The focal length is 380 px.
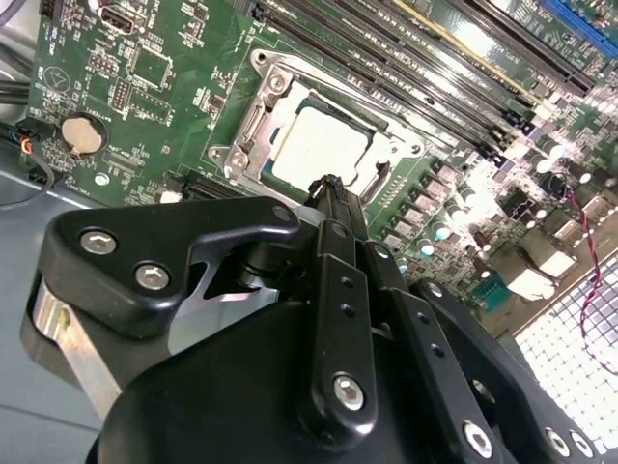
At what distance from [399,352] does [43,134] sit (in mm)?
209

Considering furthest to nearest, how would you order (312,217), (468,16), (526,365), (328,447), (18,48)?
(526,365)
(18,48)
(468,16)
(312,217)
(328,447)

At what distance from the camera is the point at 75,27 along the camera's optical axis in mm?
179

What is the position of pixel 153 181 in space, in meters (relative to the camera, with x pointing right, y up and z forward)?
(-0.090, 0.028, 0.223)

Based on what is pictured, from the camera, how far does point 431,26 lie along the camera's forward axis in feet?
0.581

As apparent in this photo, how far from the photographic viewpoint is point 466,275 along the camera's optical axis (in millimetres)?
263

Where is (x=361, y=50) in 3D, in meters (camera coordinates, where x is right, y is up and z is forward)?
(0.026, 0.085, 0.182)

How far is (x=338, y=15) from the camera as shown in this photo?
0.569 feet

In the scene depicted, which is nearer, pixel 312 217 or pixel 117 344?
pixel 117 344

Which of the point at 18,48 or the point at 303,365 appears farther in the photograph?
the point at 18,48

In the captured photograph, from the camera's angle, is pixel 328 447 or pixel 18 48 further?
pixel 18 48

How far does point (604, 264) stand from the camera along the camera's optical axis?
210 mm

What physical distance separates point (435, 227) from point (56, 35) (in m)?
0.226

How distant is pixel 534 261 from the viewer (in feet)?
0.757

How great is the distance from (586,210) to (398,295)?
18.2cm

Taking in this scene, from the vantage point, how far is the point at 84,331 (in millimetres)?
69

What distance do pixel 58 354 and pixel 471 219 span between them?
224mm

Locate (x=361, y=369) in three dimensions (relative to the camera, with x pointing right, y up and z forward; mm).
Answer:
(10, -26, 71)

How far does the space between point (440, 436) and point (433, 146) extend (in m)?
0.174

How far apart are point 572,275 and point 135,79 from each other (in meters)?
0.266

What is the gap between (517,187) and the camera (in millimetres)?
226

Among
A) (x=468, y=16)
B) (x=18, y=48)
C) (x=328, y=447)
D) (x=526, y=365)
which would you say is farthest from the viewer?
(x=526, y=365)

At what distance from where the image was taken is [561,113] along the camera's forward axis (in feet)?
0.663
